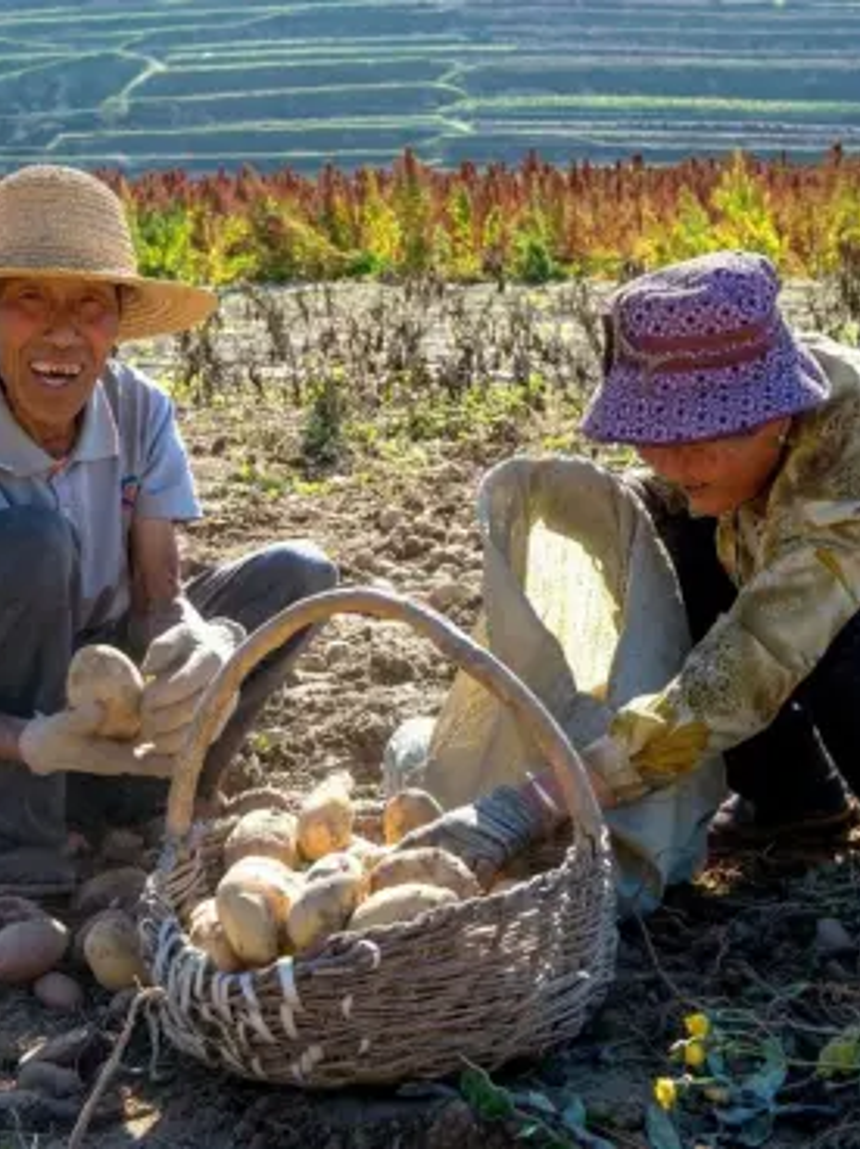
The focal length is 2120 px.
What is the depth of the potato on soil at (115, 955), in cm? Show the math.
Edge pixels: (111, 909), (111, 992)
Actual size: about 11.7 cm
Size in the image = 992 - 909 = 83 px
Distance from the camera = focal length * actual size / size in the image = 2120 * 11.7 / 83 = 298.8 cm
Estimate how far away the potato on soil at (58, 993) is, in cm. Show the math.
Edge pixels: (32, 991), (84, 991)
Actual size: about 7.5 cm
Size in the image = 84 - 32 = 52 px
Distance from the camera = focal length * actual size / size in the image = 2120 * 7.5 / 52 = 305.8 cm
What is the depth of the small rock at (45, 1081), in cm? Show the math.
Edge pixels: (18, 1069), (82, 1087)
Actual size: about 8.7 cm
Size in the image = sqrt((82 - 18)^2 + (1087 - 1069)^2) = 66 px
Distance from the camera = focal length * actual size / size in the image = 2120 * 8.7 / 66 = 279.5 cm
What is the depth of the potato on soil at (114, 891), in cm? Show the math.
Edge pixels: (76, 896), (145, 885)
Actual size: about 11.1 cm
Size in the image = sqrt((145 - 76)^2 + (896 - 885)^2) = 70 px
Distance from the camera = focal length * actual size / size in the image = 2120 * 11.1 / 70 = 336.2 cm
